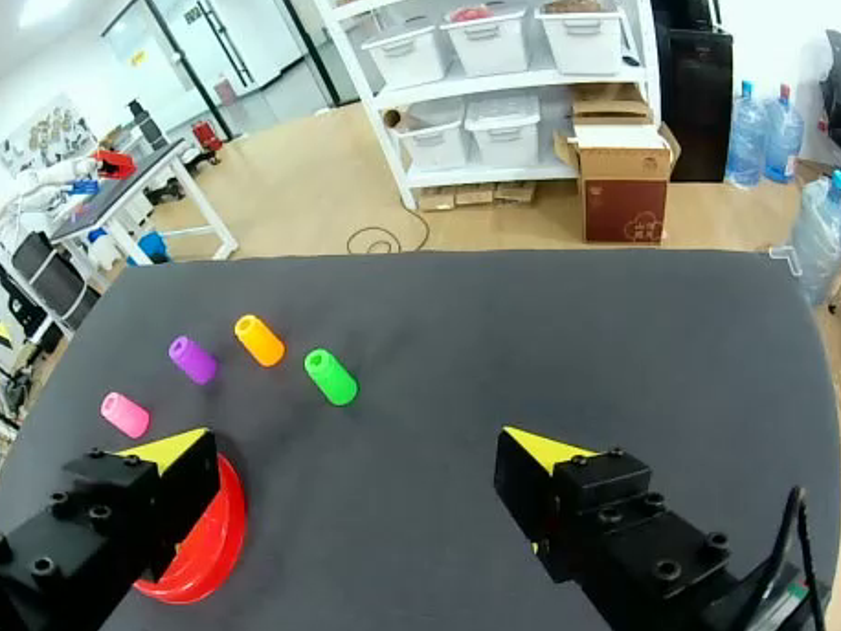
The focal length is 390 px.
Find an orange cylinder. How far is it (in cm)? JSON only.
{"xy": [254, 334], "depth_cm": 39.2}
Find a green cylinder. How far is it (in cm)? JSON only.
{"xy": [324, 367], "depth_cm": 32.3}
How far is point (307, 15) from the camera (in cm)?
287.2
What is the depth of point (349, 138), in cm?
281.2
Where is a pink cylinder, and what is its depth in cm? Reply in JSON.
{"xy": [123, 413], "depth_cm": 38.6}
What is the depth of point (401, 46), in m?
1.338
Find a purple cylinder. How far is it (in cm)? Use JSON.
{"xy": [190, 356], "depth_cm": 40.3}
